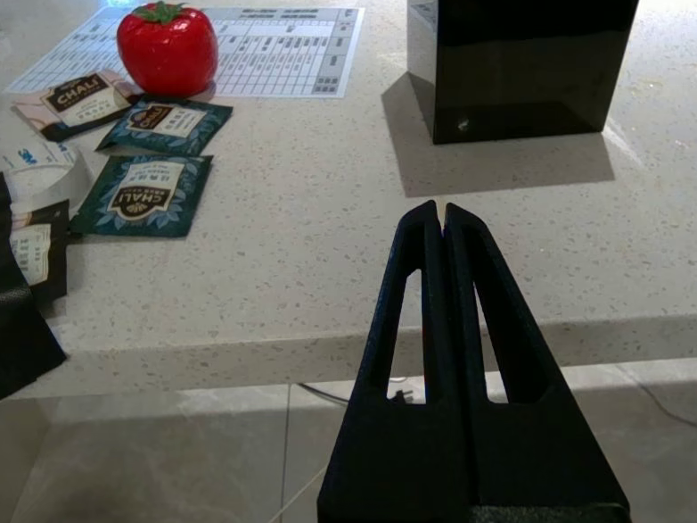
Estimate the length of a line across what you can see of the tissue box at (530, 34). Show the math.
True size: about 13.2 cm
Opposite edges: (436, 34), (629, 34)
Size in the image = 629 - 436 = 193 px
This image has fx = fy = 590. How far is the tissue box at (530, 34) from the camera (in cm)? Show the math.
Distance = focal length * true size / size in the image = 590 * 13.2 / 193 = 40.4 cm
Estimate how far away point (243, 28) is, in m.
0.610
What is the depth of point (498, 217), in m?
0.373
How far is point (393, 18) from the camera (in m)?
0.624
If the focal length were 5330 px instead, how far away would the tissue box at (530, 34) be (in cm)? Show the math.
Distance = focal length * true size / size in the image = 5330 * 13.2 / 193 = 364.5 cm
